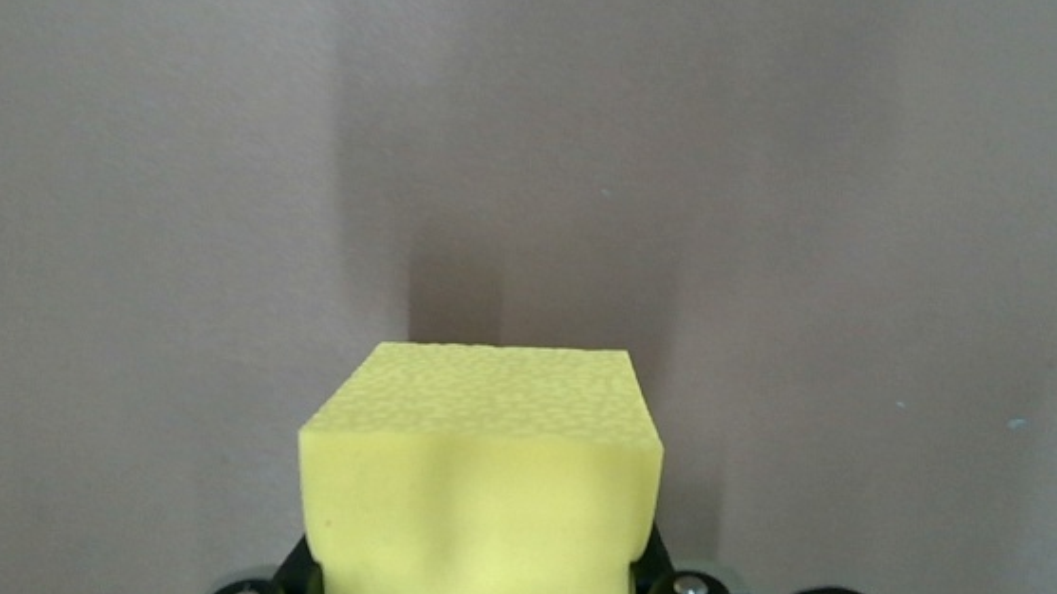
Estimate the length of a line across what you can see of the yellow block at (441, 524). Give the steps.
Physical span: about 5.7 cm
Edges: (306, 524), (649, 524)
Span in pixels = 649 - 306 = 343 px
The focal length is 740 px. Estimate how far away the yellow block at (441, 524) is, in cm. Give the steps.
Distance = focal length * physical span / span in pixels = 740 * 5.7 / 343 = 12.3 cm
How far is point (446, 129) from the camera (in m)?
0.190
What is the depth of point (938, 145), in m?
0.196
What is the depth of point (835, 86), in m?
0.192
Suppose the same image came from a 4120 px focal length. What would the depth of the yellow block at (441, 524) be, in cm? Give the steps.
Distance = focal length * physical span / span in pixels = 4120 * 5.7 / 343 = 68.5 cm
